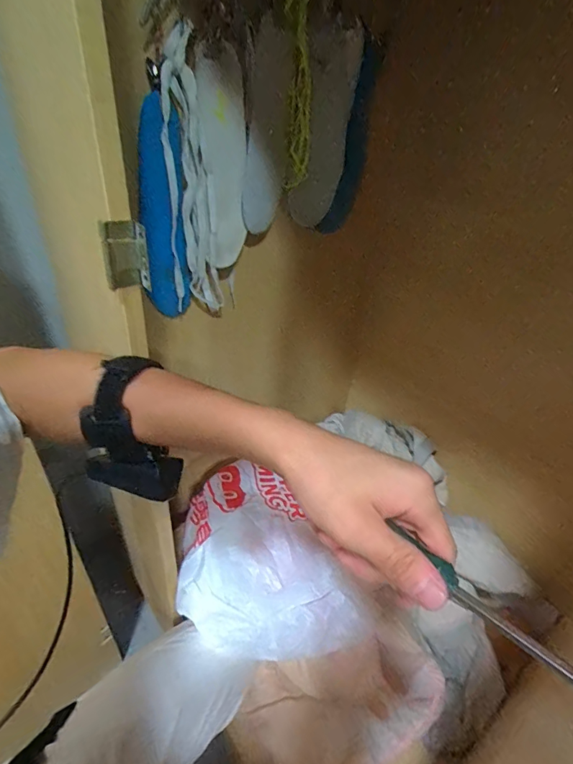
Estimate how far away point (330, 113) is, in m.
0.606
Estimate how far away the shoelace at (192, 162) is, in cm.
51.7
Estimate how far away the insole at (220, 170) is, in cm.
53.2
